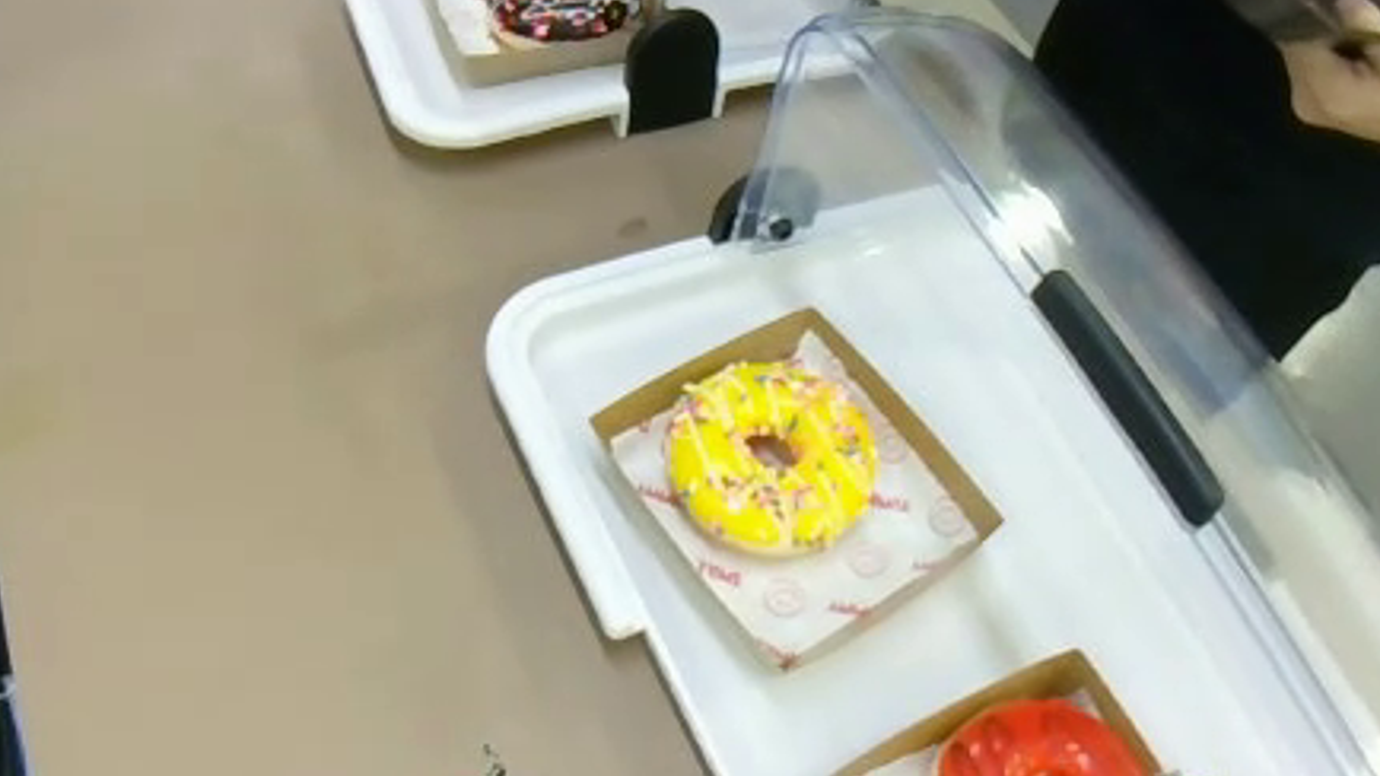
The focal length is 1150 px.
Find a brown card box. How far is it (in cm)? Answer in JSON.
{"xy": [1069, 672], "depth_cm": 48.1}
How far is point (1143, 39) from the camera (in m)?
0.721
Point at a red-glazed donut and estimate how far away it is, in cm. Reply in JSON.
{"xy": [1041, 748], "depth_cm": 45.3}
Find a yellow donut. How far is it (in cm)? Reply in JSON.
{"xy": [764, 446], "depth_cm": 50.9}
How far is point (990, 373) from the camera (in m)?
0.580
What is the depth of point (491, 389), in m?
0.530
